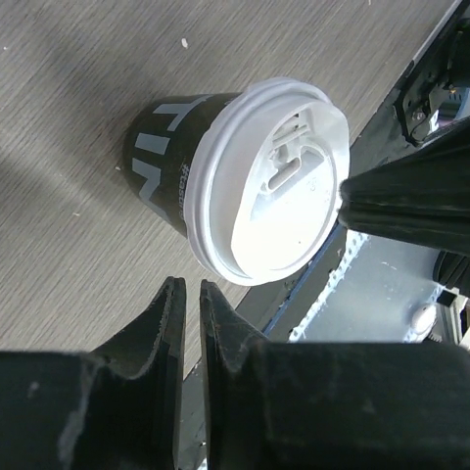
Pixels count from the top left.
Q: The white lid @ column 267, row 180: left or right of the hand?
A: right
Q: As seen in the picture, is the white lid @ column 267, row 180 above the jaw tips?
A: yes
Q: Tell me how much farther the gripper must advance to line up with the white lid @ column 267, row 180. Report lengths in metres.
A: 0.032
